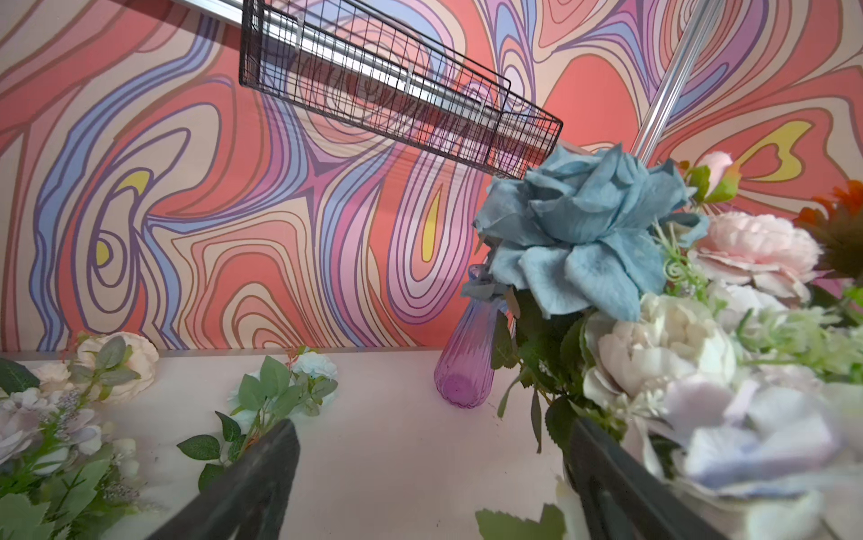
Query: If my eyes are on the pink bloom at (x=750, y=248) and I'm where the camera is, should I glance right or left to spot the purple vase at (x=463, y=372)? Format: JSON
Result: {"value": "left"}
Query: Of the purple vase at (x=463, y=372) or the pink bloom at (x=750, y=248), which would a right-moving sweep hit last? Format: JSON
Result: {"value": "the pink bloom"}
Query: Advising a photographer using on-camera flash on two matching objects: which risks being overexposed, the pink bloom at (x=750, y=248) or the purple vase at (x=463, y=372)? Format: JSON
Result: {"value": "the pink bloom"}
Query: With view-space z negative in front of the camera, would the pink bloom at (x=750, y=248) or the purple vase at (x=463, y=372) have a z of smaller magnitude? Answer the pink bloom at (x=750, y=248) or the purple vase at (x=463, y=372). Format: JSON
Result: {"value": "the pink bloom"}
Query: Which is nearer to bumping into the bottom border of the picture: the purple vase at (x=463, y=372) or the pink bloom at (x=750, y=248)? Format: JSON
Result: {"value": "the purple vase"}
